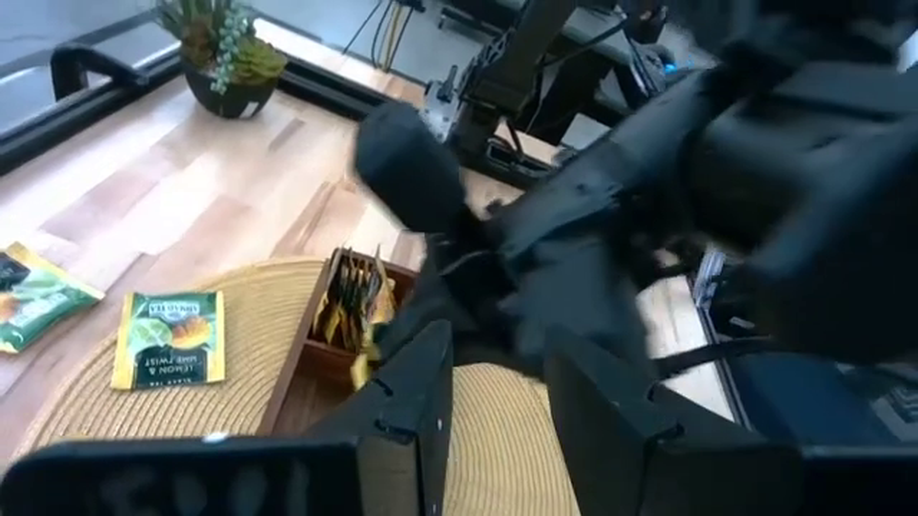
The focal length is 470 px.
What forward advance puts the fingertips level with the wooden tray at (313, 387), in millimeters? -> 191 millimeters
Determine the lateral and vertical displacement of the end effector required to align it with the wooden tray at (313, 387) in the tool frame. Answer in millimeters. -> Left 121 millimeters and down 147 millimeters
